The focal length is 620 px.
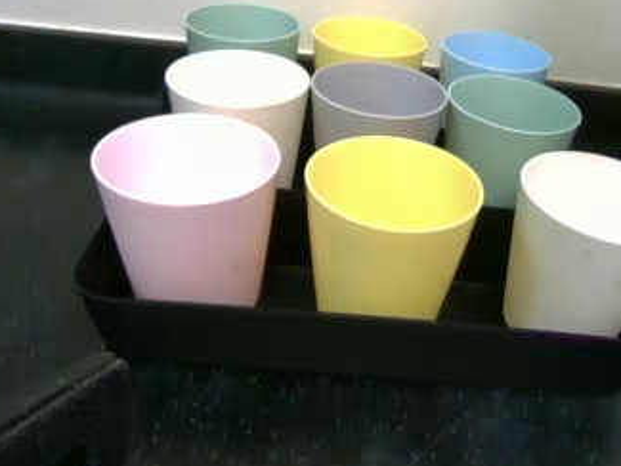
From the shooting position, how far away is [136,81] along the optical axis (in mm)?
529

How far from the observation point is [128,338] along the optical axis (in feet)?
0.93

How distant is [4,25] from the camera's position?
0.53 metres

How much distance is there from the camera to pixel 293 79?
364 millimetres

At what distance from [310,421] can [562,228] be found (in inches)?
5.33

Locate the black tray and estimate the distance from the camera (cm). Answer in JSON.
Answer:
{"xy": [367, 354], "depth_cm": 27.9}

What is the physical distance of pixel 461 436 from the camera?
0.869ft

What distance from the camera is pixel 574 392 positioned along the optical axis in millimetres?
284

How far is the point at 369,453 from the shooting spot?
0.26 metres

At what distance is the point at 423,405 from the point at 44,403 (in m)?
0.22

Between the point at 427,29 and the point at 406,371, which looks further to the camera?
the point at 427,29

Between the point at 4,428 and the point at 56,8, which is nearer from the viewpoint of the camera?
the point at 4,428

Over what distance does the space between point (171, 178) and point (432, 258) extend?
0.424 feet

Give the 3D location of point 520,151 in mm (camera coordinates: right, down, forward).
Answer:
(115, -44, 325)

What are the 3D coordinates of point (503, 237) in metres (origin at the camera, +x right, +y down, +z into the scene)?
(0.106, 0.003, 0.330)

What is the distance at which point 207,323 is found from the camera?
0.27m

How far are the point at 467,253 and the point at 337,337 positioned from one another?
106mm

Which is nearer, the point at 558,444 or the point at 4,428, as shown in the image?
the point at 4,428
